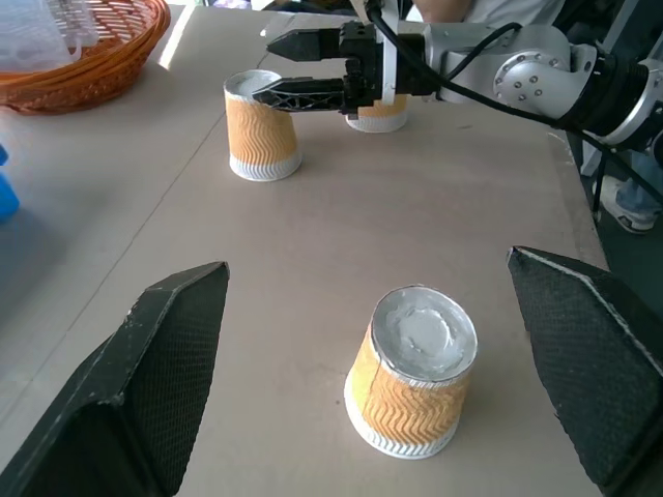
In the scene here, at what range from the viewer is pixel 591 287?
0.071 metres

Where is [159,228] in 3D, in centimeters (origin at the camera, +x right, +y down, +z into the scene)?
(-14.8, -1.7, 34.6)

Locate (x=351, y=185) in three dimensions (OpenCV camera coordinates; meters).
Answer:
(0.017, -0.058, 0.382)

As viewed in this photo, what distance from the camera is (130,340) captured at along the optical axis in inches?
2.53

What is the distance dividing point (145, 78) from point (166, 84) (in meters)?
0.035

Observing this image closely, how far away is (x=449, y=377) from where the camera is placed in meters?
0.179

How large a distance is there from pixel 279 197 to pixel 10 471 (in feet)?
1.081

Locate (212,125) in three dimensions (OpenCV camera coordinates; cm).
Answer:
(-13.2, -13.5, 44.7)

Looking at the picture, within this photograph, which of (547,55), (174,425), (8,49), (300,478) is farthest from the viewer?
(8,49)

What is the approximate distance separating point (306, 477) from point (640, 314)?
201 mm

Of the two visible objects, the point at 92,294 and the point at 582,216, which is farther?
the point at 582,216

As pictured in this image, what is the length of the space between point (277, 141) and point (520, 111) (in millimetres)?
203

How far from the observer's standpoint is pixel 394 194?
0.374 metres

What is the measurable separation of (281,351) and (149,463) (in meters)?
0.208

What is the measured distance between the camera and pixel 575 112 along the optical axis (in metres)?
0.308

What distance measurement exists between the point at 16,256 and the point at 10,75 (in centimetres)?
18.8

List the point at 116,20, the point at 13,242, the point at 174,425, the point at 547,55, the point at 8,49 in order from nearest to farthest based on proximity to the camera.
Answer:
the point at 174,425, the point at 547,55, the point at 13,242, the point at 8,49, the point at 116,20

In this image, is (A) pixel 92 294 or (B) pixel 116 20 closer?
(A) pixel 92 294

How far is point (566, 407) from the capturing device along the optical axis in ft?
0.252

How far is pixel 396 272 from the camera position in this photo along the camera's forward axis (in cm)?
31.3

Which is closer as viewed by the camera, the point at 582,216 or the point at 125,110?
the point at 582,216

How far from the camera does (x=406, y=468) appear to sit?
22.2cm

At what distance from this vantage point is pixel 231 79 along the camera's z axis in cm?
35.2
